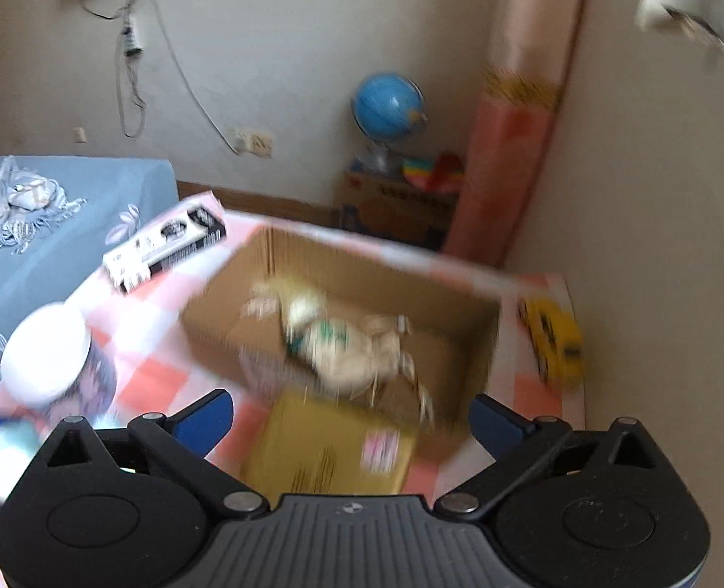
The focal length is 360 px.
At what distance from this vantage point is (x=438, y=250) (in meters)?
1.076

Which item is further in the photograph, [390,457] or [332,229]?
[332,229]

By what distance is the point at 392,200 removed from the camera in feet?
3.328

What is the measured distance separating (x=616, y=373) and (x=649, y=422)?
0.250ft

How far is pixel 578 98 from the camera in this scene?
494mm

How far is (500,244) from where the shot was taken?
833 millimetres

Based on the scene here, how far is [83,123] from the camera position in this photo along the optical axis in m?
1.326

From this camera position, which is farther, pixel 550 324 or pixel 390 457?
pixel 550 324

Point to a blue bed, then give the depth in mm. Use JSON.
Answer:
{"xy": [69, 250], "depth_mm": 585}

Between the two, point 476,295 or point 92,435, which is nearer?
point 92,435

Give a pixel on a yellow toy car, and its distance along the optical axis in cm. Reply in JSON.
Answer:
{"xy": [553, 342], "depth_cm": 32.1}

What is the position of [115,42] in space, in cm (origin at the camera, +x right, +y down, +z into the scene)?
(-103.6, -109.7, 101.9)

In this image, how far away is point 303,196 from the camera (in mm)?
1381

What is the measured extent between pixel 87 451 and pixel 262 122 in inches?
53.65

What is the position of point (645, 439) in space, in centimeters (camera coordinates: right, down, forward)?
(7.2, 3.5, 6.6)

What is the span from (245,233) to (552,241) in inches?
18.61

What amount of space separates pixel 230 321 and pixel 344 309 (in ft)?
0.362

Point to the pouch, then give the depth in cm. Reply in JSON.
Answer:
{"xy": [345, 352], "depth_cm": 29.5}

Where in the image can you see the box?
(469, 367)

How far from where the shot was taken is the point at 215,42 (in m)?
1.015

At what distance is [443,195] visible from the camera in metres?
0.954
